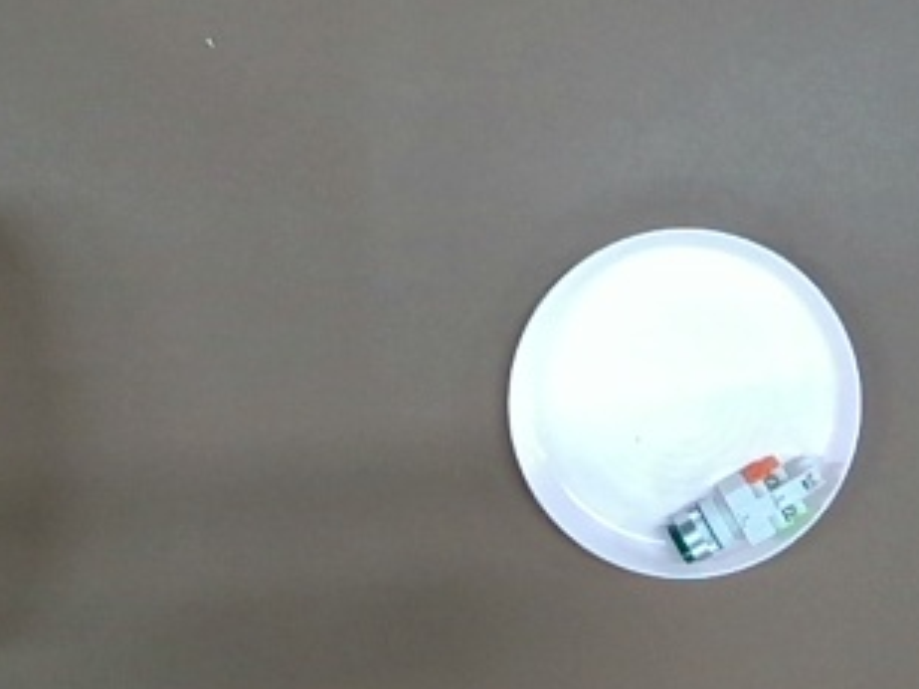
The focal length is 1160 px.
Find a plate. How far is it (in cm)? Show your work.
Location: (684, 356)
Opposite edges: (508, 404), (860, 404)
Span in pixels = 860 − 508 = 352 px
Physical span ≈ 18.6 cm
Distance from the camera = focal length × physical span ÷ span in pixels = 1160 × 18.6 ÷ 352 = 61.3 cm
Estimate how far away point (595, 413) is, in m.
0.622
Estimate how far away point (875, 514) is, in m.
0.621
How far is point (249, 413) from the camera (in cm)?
63.5
